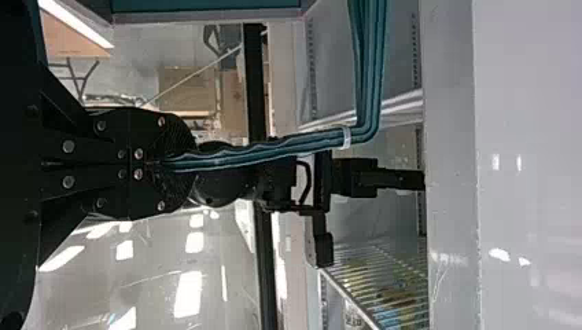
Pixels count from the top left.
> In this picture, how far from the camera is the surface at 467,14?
About 17.3 cm.
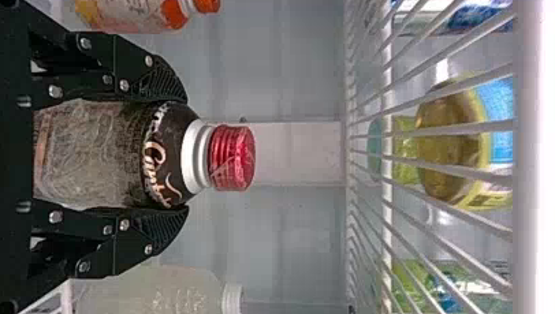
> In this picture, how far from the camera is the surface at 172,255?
About 45.4 cm.
